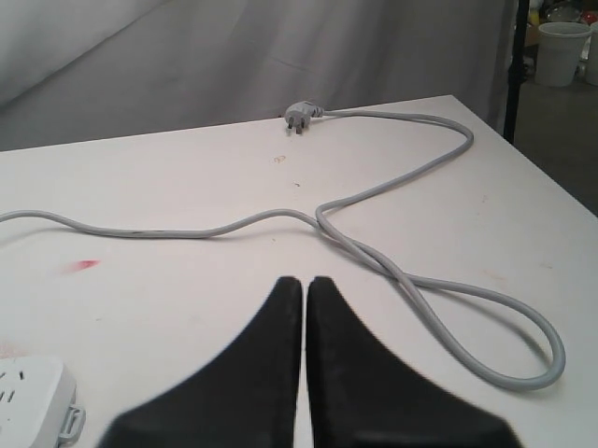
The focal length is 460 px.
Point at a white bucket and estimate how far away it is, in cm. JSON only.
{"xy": [562, 37], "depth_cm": 226.3}
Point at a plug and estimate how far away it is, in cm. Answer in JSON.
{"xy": [300, 112], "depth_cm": 61.9}
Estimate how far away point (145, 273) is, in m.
0.408
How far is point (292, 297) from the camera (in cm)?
10.3
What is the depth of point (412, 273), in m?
0.382
